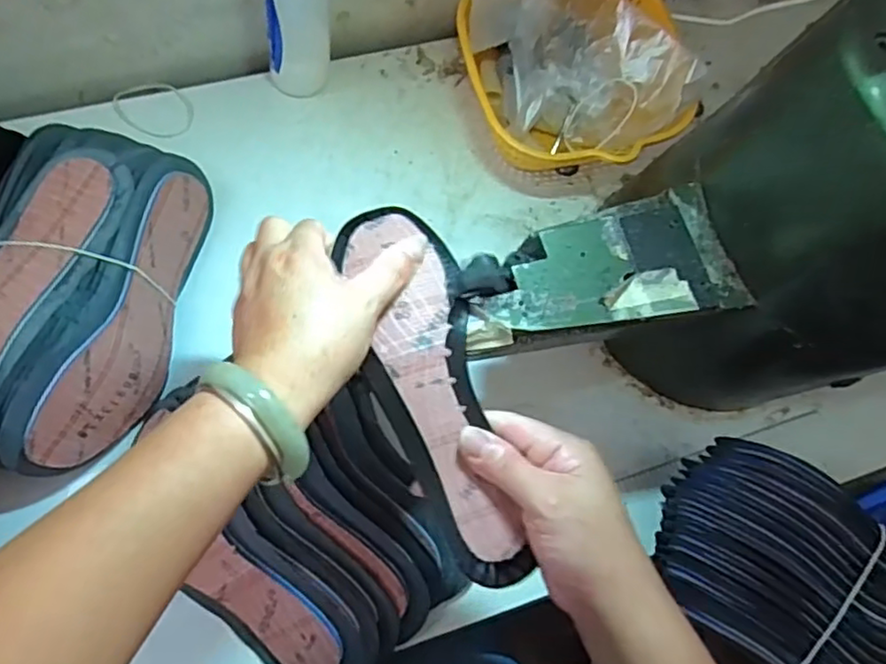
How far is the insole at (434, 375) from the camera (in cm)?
37.4
